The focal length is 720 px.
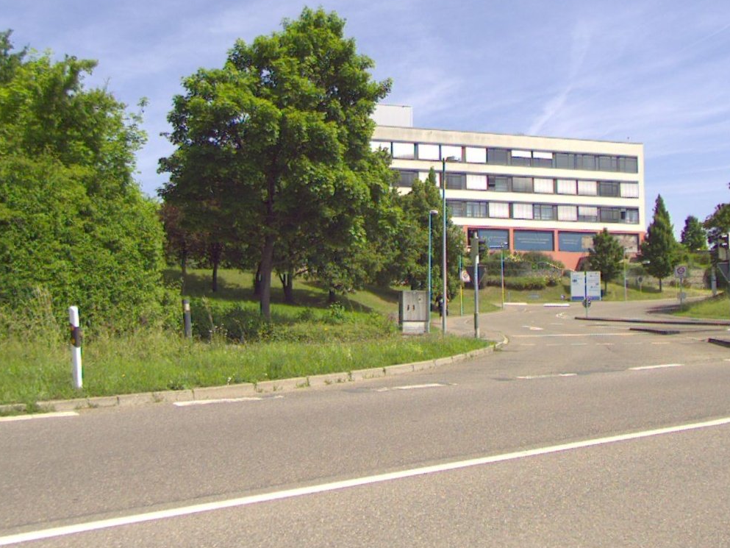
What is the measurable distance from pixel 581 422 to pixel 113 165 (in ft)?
42.5

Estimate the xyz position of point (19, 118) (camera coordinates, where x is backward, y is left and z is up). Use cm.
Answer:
(-1962, 982, 424)

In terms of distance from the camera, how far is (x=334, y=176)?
19.8 m

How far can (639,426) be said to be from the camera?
7463mm

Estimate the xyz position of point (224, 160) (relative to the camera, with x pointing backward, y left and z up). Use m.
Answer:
(-19.24, 3.83, 2.94)

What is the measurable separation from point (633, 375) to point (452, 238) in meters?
49.6

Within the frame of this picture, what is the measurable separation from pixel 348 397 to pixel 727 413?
4.13 m

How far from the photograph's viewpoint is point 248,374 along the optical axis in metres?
9.88

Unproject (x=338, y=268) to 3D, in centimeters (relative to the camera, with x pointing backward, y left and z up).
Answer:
(-4075, 159, 30)

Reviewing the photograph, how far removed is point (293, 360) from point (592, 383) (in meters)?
4.26

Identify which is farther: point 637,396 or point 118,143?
point 118,143

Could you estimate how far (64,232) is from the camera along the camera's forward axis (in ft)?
50.4

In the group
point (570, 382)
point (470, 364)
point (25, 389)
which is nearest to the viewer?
point (25, 389)

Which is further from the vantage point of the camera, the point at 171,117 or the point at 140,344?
the point at 171,117

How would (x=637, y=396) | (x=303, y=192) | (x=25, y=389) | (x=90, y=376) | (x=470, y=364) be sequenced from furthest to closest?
1. (x=303, y=192)
2. (x=470, y=364)
3. (x=637, y=396)
4. (x=90, y=376)
5. (x=25, y=389)

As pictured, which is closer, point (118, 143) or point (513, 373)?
point (513, 373)

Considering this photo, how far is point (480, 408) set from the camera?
325 inches

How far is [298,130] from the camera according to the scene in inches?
756

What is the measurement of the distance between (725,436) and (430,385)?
391cm

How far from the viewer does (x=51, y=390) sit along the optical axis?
815 cm

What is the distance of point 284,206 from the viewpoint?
21.9m

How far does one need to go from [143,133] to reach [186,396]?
10.3 meters

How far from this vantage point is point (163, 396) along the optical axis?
8.83 m
